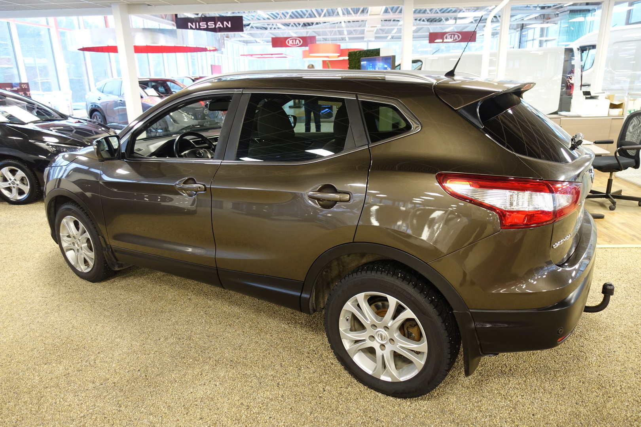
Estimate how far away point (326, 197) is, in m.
2.03
